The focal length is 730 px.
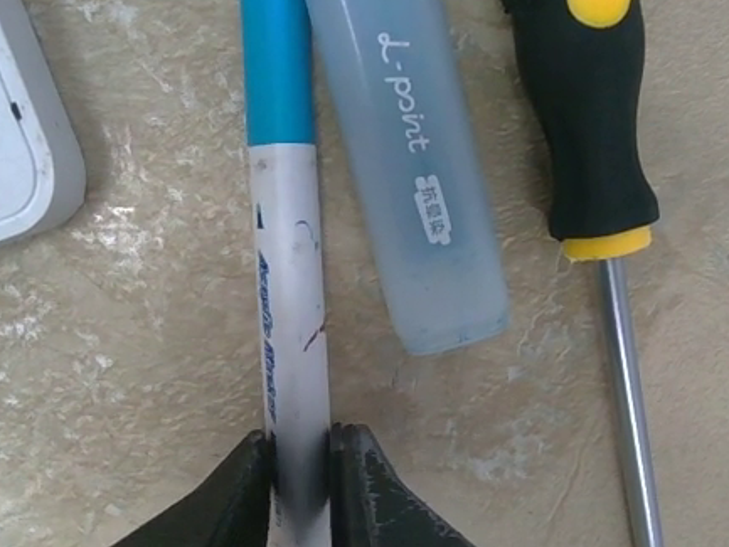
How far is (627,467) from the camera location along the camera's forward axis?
0.16 meters

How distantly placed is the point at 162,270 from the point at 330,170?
3.8 centimetres

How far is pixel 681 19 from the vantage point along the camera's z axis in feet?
0.49

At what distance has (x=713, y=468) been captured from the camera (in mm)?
164

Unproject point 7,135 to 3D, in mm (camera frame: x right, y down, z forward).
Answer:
(-57, -22, 115)

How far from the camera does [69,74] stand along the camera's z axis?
135mm

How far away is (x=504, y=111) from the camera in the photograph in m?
0.15

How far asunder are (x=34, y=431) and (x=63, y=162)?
57 millimetres

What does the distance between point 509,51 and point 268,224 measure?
5.8 cm

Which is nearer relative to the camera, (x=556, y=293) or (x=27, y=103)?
(x=27, y=103)

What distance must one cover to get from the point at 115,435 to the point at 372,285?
0.199 ft

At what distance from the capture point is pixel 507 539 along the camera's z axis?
15.9 centimetres

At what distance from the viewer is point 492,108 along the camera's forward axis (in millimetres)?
146

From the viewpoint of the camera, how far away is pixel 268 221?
0.13 m

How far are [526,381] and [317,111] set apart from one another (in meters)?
0.07

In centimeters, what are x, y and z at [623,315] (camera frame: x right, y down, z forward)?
(5.4, 0.9, 15.0)

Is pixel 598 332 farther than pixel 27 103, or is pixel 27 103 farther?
pixel 598 332

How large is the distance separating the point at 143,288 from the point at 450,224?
0.06m

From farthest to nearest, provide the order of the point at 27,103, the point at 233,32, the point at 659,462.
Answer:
the point at 659,462, the point at 233,32, the point at 27,103

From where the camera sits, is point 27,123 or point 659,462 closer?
point 27,123

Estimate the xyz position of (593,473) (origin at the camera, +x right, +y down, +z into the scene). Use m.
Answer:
(0.051, 0.045, 0.159)

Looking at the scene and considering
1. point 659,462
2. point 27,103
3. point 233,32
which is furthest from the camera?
point 659,462

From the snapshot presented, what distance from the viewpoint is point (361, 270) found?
0.15 meters
